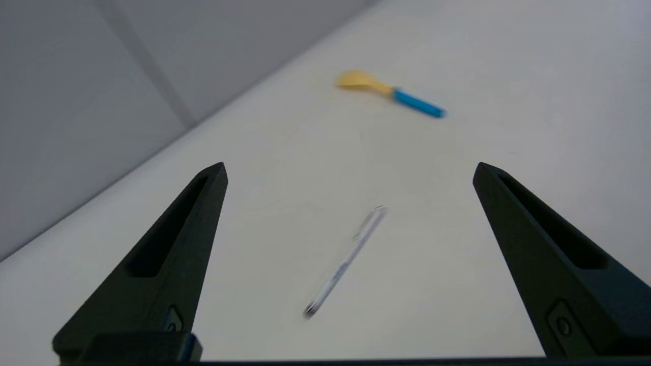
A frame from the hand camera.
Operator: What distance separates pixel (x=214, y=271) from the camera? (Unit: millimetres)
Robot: I'd estimate 372 mm.
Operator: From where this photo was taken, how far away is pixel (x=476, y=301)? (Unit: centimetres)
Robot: It's 30.6 cm away.
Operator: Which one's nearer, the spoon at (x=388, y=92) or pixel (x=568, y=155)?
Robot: Pixel (x=568, y=155), I think.
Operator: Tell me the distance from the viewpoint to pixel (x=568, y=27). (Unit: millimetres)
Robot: Roughly 496 mm.
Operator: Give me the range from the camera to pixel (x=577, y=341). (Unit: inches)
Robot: 2.8 in or so.
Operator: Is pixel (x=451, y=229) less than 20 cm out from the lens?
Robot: no
